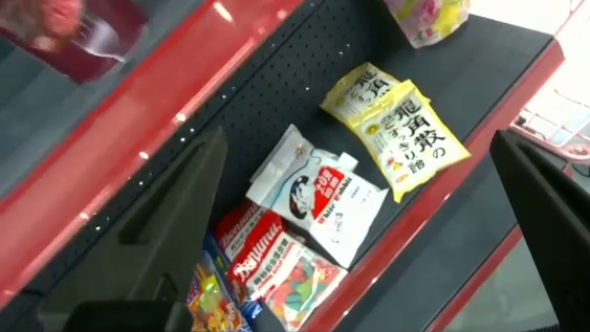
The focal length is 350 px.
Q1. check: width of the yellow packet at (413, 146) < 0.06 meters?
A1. no

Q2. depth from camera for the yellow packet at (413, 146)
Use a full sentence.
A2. The camera is separated from the yellow packet at (413, 146) by 55.5 centimeters.

